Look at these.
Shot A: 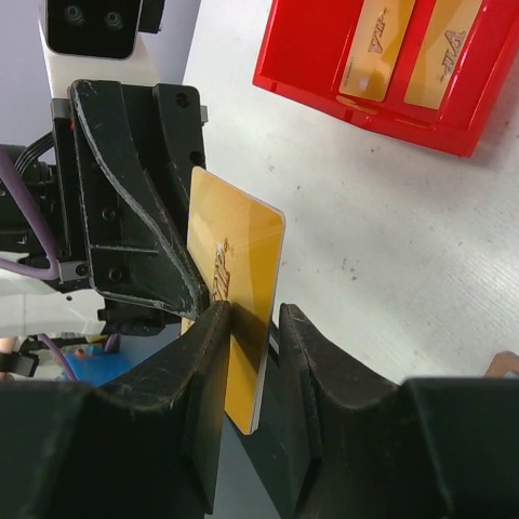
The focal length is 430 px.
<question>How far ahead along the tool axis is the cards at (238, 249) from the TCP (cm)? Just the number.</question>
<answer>0.9</answer>
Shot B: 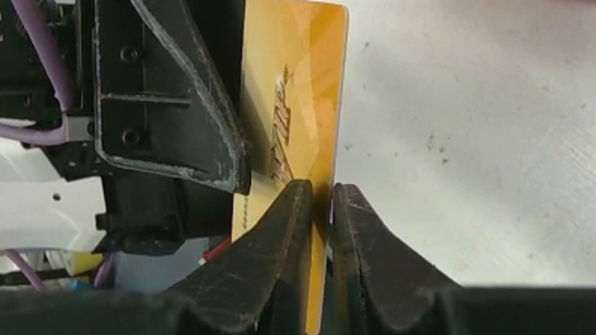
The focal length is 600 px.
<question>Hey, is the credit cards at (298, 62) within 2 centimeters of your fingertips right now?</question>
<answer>no</answer>
